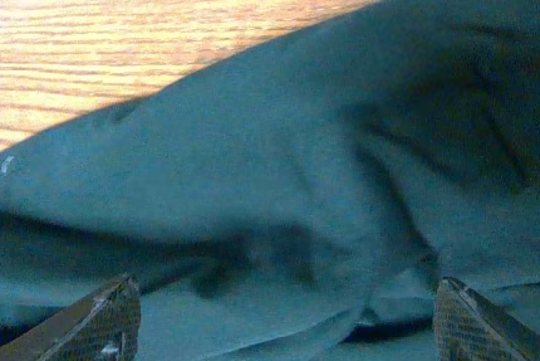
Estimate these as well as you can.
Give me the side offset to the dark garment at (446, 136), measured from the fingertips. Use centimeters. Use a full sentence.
Measured left/right from the fingertips, the dark garment at (446, 136) sits 7.4 cm right.
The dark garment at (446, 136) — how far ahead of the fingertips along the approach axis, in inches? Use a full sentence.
Ignoring sideways offset, the dark garment at (446, 136) is ahead of the fingertips along the tool axis by 4.2 in.
